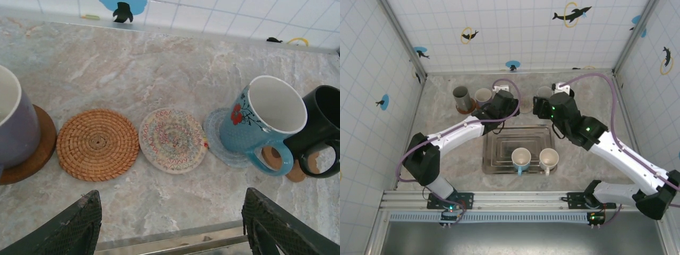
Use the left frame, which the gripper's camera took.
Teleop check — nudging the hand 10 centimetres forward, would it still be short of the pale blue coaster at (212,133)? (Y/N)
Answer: Y.
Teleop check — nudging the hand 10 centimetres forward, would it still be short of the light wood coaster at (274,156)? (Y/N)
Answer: Y.
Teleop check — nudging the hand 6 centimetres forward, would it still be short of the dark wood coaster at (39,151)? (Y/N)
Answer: Y.
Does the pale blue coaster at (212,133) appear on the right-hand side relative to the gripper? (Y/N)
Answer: Y.
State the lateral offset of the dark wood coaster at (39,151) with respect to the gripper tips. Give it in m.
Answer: 0.159 to the left
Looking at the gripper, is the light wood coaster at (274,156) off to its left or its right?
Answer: right
